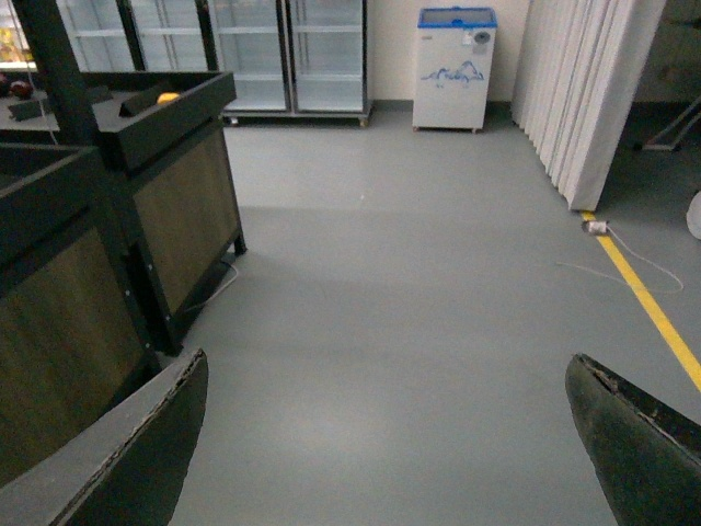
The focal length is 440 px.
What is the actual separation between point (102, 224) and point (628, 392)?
1.096m

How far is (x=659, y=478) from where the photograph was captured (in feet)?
0.242

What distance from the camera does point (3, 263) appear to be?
75.7 centimetres

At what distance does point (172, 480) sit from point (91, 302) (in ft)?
3.388

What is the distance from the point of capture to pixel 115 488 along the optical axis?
0.067 meters

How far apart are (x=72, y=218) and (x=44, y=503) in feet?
3.314

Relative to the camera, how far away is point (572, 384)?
9.9 centimetres

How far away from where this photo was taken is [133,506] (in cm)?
7.2

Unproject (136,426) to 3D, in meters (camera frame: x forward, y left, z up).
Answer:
(0.072, 0.036, -0.026)

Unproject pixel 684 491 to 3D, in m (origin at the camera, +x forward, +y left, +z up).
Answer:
(0.069, -0.053, -0.036)

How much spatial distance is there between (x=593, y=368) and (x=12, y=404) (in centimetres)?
97.8

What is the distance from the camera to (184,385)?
8.5 centimetres

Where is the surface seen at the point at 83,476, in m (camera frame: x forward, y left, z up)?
(0.062, 0.039, -0.030)

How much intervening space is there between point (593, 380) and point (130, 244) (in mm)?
1150

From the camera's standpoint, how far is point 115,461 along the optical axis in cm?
6.6

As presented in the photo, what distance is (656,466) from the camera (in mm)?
74

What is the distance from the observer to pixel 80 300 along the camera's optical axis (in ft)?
3.048
